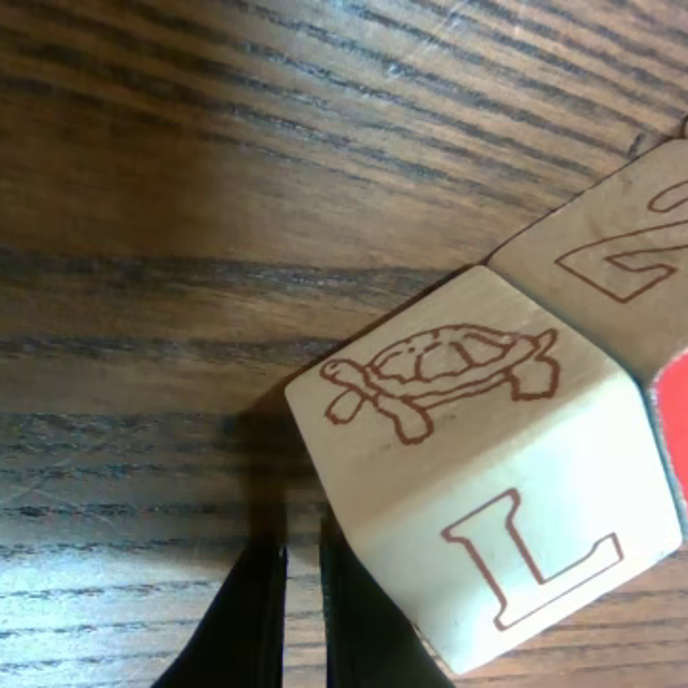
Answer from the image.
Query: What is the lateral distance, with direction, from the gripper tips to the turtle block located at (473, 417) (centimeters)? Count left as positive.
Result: -2
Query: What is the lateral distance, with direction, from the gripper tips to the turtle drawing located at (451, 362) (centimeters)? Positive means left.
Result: -2
